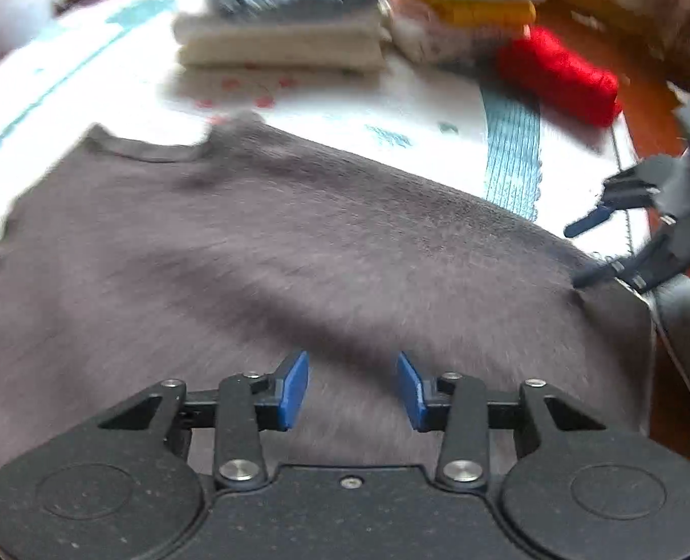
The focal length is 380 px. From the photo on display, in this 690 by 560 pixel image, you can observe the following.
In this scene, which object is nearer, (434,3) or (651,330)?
(651,330)

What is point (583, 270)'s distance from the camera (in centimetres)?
27.1

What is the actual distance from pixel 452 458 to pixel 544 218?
32.0 cm

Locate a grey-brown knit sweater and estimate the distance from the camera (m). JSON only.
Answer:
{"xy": [268, 260], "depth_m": 0.274}

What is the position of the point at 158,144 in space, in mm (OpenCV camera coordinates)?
(-195, -141, 339)

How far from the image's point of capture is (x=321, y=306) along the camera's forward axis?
25.2 cm

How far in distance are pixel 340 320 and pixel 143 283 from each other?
15.7 cm

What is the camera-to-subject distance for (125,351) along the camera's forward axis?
0.774ft

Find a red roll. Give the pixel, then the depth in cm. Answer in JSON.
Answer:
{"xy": [558, 72], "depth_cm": 39.2}

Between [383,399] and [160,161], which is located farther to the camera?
[160,161]

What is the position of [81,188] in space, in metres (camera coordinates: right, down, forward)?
(-0.270, -0.092, 0.307)

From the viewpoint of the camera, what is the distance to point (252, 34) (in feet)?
1.27

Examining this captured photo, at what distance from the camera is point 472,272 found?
285 mm

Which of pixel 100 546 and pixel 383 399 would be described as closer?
pixel 100 546

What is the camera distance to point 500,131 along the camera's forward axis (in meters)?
0.38

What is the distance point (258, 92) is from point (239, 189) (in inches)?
6.07

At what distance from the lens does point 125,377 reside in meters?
0.22

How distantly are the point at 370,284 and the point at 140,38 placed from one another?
590mm

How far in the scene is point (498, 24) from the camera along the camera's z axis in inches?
15.32
